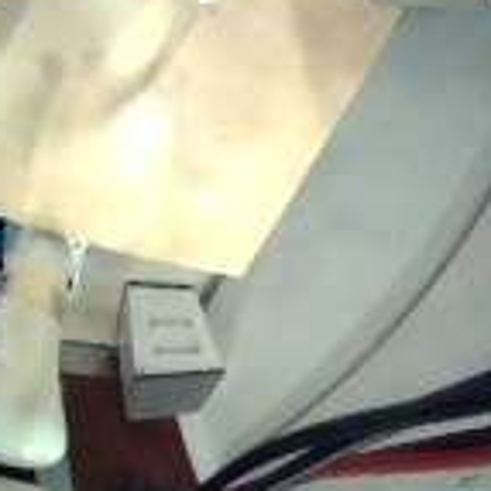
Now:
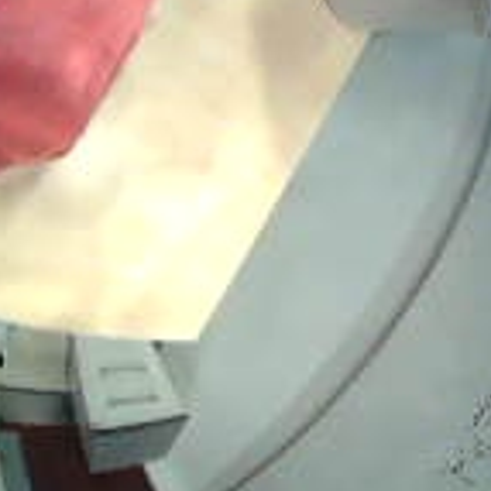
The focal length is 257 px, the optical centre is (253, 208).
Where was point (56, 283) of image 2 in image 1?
[131, 212]
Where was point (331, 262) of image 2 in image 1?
[370, 230]
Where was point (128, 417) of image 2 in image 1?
[171, 365]
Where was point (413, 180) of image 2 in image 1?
[453, 154]
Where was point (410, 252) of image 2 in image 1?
[445, 223]
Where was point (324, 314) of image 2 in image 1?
[360, 279]
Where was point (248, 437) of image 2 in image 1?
[278, 395]
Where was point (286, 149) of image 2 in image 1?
[324, 112]
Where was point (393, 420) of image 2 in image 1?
[415, 389]
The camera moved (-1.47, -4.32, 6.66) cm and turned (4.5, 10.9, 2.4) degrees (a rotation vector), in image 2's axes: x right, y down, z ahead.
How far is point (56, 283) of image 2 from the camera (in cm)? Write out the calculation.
Match in image 1: (131, 212)
Lens distortion: too large to triangulate
Depth: about 23.4 cm
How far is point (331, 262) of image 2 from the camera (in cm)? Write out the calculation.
Match in image 1: (370, 230)
Lens distortion: too large to triangulate
Depth: about 74.4 cm
